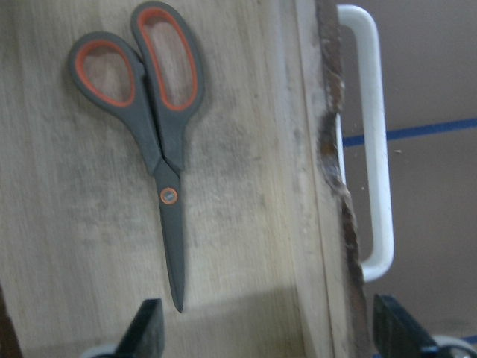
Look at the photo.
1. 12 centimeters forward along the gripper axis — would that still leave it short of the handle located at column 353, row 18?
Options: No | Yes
No
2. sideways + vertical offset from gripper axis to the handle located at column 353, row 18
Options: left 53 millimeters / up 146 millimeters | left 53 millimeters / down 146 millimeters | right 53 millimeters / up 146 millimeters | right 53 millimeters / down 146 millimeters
right 53 millimeters / up 146 millimeters
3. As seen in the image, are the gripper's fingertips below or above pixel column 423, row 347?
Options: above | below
above
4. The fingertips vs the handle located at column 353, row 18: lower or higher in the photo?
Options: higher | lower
lower
